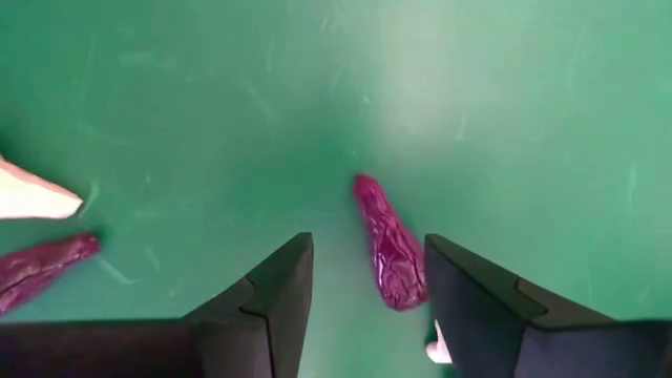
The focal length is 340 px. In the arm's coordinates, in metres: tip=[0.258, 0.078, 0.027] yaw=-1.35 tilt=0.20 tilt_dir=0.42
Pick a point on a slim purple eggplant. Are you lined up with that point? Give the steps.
Slim purple eggplant: at (34, 267)
Where the gripper would land: (366, 231)
Gap right in the image ≈ -0.127 m
Gap up in the image ≈ -0.014 m
Image right, in the arm's axes = (cos(yaw), sin(yaw)) = (cos(-1.35), sin(-1.35)) = (0.219, -0.976)
Image up, in the arm's axes = (-sin(yaw), cos(yaw)) = (0.976, 0.219)
Move = gap right × image right + gap up × image up = -0.127 × (0.219, -0.976) + (-0.014) × (0.976, 0.219) = (-0.041, 0.121) m
Target = tip + move = (0.258, 0.078) + (-0.041, 0.121) = (0.217, 0.199) m
Length of the move = √((-0.041)² + 0.121²) = 0.128 m
Lined up (within 0.02 m)? 0.128 ≥ 0.02, so no
